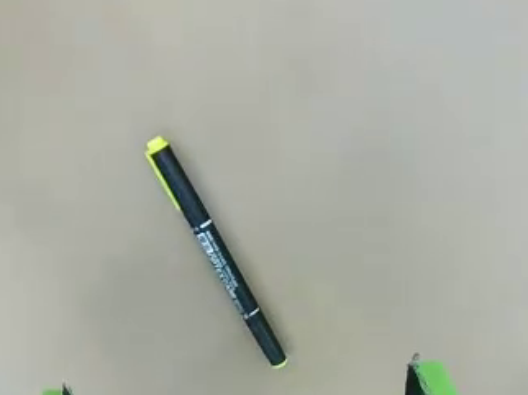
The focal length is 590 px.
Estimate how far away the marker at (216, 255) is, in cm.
30.4
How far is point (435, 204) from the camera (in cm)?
28.1
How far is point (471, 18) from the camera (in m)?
0.259
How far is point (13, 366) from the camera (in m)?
0.331
